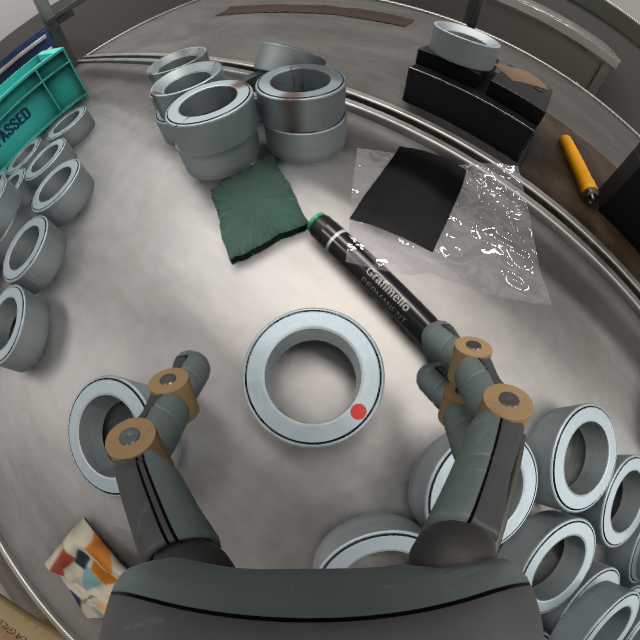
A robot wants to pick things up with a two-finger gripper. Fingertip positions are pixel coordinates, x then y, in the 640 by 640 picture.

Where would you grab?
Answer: [[198, 224], [313, 189]]

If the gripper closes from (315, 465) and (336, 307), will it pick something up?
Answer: Yes

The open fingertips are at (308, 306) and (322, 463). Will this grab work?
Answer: Yes

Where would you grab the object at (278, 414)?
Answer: [[233, 399], [395, 363]]

